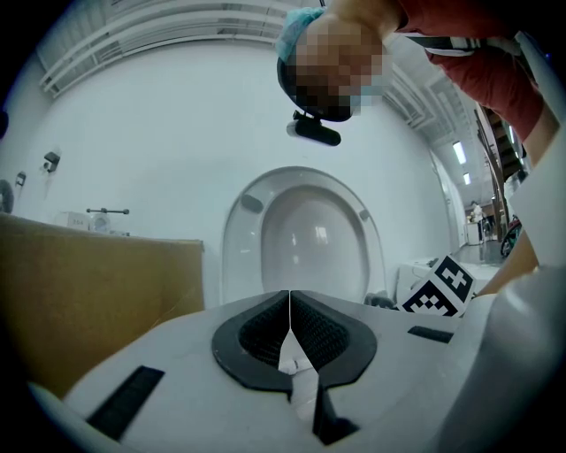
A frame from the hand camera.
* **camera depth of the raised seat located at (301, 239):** 25.2 centimeters
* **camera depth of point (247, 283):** 18.8 centimeters
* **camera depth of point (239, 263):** 19.1 centimeters
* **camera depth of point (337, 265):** 26.2 centimeters
